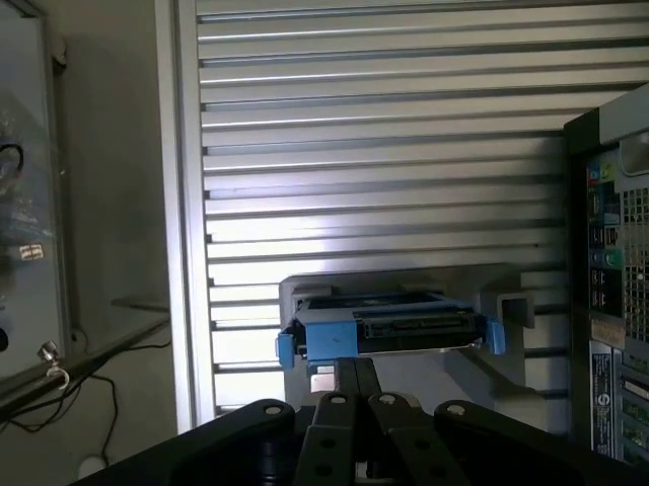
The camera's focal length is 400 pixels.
<question>From where this photo was taken, how far away is the disk @ <390, 329>?</question>
<answer>The disk @ <390, 329> appears at a camera distance of 20.7 centimeters.</answer>
<question>From where this photo was taken, how far away is point <585, 335>?</question>
<answer>Point <585, 335> appears at a camera distance of 34.1 centimeters.</answer>
<question>From where this photo was taken, how far away is point <71, 70>?</question>
<answer>Point <71, 70> appears at a camera distance of 118.9 centimeters.</answer>
<question>From where this photo was taken, how far away is point <112, 141>?</question>
<answer>Point <112, 141> appears at a camera distance of 118.4 centimeters.</answer>
<question>From where this photo was taken, how far away is point <589, 298>?</question>
<answer>Point <589, 298> appears at a camera distance of 33.8 centimeters.</answer>
